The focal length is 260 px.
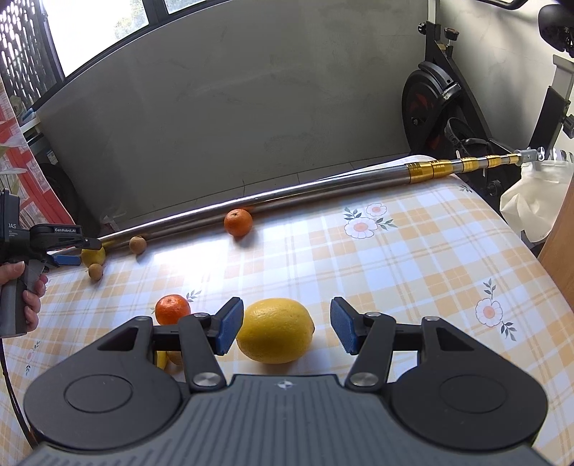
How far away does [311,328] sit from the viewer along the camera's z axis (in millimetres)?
195

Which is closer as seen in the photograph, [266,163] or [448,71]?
[448,71]

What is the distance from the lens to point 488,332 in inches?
6.76

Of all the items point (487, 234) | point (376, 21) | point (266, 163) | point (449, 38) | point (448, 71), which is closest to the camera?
point (487, 234)

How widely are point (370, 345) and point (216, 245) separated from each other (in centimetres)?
29.8

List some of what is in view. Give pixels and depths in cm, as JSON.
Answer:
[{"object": "table", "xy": [413, 258], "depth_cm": 25.5}, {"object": "exercise bike", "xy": [448, 107], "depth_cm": 72.3}]

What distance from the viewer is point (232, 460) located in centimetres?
3.3

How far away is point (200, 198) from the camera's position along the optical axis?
1.469 m

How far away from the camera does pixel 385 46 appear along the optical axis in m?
0.971

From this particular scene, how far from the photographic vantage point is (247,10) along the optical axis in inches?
33.55

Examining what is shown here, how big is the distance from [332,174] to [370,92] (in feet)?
1.549

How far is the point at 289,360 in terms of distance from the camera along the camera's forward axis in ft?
0.623

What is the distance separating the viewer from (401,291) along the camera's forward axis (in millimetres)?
232

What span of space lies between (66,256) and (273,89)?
110.8cm

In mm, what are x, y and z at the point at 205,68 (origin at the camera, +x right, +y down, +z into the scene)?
(-368, -778, 1019)

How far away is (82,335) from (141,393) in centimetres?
35.1

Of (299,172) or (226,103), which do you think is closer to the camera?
(226,103)

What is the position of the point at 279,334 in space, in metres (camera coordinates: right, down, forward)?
(-0.004, 0.069, 0.181)
